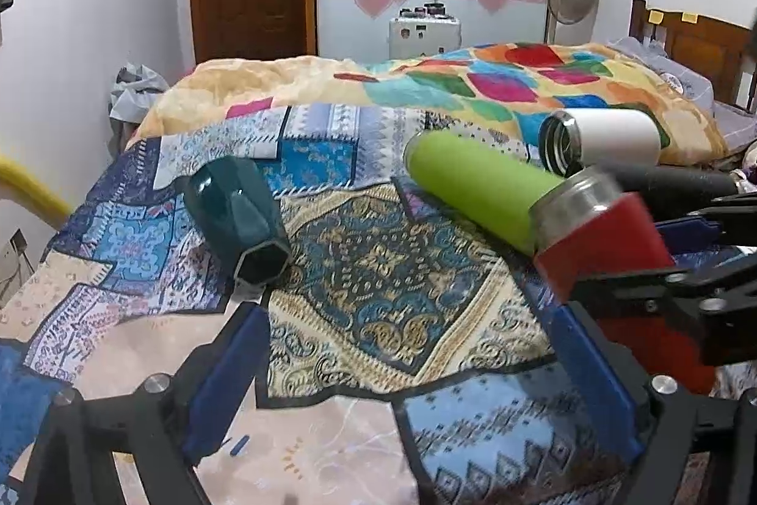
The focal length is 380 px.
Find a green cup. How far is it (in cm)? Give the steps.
Pixel: (472, 188)
Opposite edges: (462, 216), (494, 148)
Size in the image = sqrt((494 - 462)^2 + (216 - 148)^2) = 75 px
Physical size ≈ 6.4 cm
Distance from the camera = focal length * physical size / size in the image = 380 * 6.4 / 75 = 32.4 cm
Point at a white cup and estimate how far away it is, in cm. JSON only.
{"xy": [601, 139], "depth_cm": 34.7}
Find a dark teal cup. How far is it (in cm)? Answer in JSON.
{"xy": [237, 218], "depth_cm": 23.7}
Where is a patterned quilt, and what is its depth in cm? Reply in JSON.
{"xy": [350, 457], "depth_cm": 14.2}
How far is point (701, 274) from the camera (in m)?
0.099
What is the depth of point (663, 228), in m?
0.166
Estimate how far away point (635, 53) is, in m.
1.202
